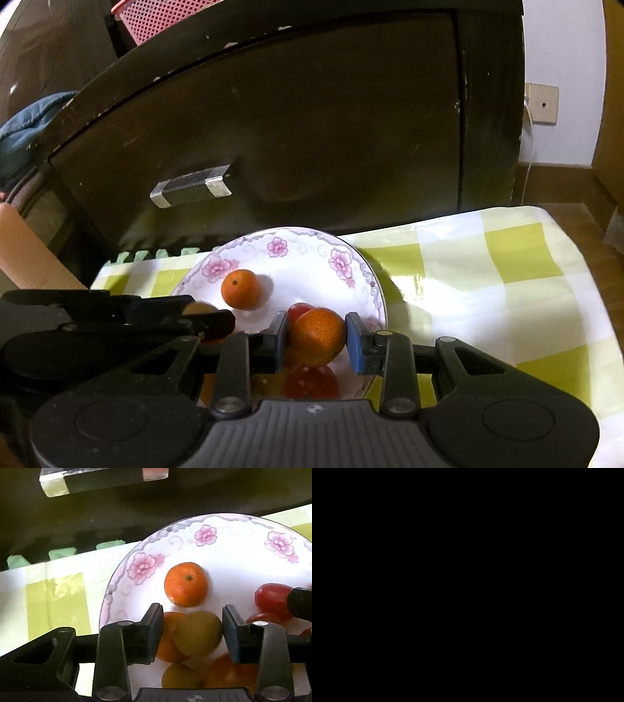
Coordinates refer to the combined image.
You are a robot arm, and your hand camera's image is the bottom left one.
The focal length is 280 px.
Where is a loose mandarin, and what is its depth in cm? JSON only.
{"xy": [186, 585], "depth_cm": 19.5}
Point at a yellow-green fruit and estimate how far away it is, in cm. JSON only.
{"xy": [198, 634], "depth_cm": 15.4}
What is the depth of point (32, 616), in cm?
20.0
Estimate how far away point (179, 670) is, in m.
0.162
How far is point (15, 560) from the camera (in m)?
0.229
